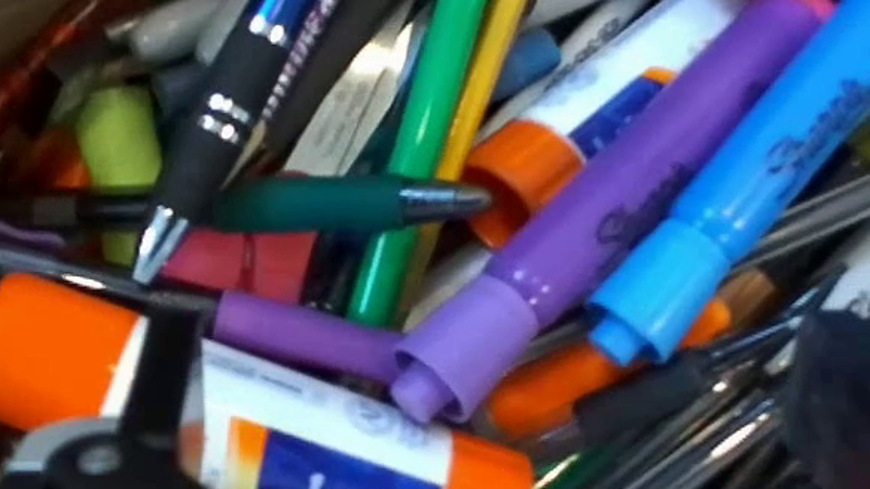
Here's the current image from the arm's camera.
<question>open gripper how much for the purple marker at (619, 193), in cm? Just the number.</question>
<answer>1.7</answer>
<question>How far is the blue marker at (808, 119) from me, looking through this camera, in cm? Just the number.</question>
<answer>20.7</answer>
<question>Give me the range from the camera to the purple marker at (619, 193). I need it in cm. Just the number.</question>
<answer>20.7</answer>
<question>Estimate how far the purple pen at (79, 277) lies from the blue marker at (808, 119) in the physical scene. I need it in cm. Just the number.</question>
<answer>14.2</answer>
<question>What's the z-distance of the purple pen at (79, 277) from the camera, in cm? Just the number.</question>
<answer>20.8</answer>
